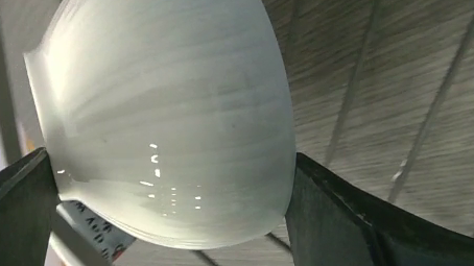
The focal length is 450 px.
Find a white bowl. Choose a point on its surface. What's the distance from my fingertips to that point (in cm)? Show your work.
Where the fingertips would meet: pixel (166, 156), depth: about 14.9 cm
White bowl: pixel (167, 120), depth: about 11.3 cm
Forward = object depth - fingertip depth = 11.3 - 14.9 = -3.6 cm
Right of the fingertips: about 0.1 cm
Down from the fingertips: about -1.3 cm
Straight-line distance = sqrt(forward^2 + right^2 + down^2) = sqrt((-3.6)^2 + 0.1^2 + (-1.3)^2) = 3.8 cm
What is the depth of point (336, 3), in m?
0.189
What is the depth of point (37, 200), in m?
0.122
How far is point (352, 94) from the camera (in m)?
0.200
